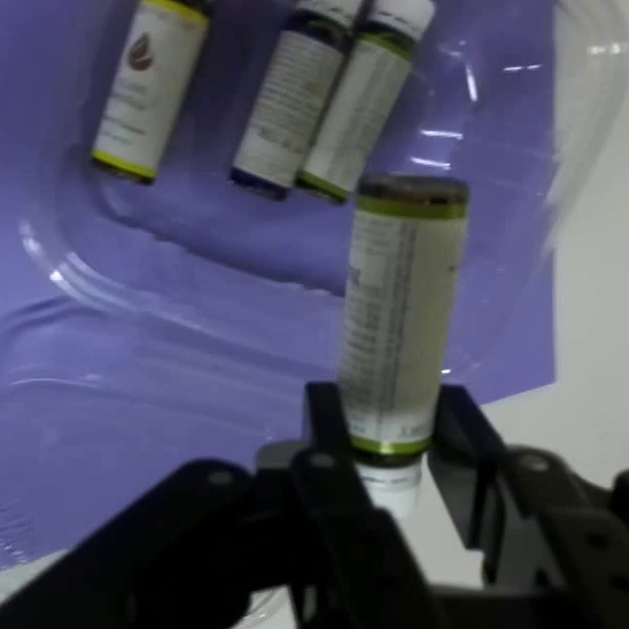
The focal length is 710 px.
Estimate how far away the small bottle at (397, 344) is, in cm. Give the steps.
Physical size: about 2.3 cm
Opposite edges: (342, 339), (445, 349)
Apparent size = sqrt((445 - 342)^2 + (349 - 339)^2) = 103 px
Depth = focal length * physical size / apparent size = 710 * 2.3 / 103 = 15.9 cm
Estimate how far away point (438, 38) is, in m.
0.287
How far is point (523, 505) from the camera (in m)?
0.113
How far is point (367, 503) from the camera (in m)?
0.114
